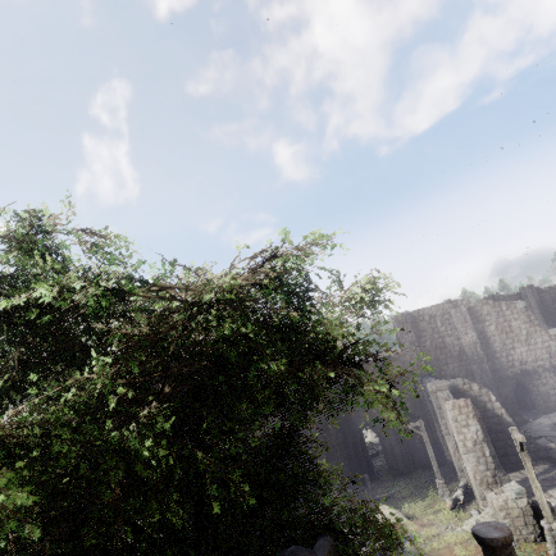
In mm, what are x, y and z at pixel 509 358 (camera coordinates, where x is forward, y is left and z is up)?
(38899, -20132, -6979)

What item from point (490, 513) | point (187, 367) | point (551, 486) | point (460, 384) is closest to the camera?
point (187, 367)

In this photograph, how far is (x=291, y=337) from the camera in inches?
280

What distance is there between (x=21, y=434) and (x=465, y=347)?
4022 cm

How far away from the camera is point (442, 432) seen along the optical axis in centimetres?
3071

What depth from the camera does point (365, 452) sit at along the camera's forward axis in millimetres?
39079

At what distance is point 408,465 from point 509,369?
40.4 feet

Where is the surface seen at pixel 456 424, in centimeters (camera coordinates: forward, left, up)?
(2472, -988, -821)

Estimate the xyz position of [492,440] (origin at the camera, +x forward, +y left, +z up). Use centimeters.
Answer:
(2927, -1394, -1064)

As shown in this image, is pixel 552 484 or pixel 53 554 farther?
pixel 552 484

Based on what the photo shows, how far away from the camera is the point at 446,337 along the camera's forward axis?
40.1 m

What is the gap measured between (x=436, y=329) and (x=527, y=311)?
773 cm

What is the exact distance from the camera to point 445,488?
2730 cm

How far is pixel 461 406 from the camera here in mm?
24811

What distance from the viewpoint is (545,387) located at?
37999 millimetres

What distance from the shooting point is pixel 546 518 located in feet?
59.0

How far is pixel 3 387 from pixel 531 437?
33.2 metres

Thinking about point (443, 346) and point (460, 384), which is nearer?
point (460, 384)

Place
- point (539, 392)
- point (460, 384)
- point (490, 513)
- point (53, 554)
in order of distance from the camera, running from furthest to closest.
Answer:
point (539, 392) → point (460, 384) → point (490, 513) → point (53, 554)

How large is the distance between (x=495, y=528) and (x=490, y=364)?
115 ft

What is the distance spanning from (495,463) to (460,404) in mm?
3366

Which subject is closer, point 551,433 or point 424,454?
point 551,433

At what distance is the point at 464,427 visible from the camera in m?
24.6
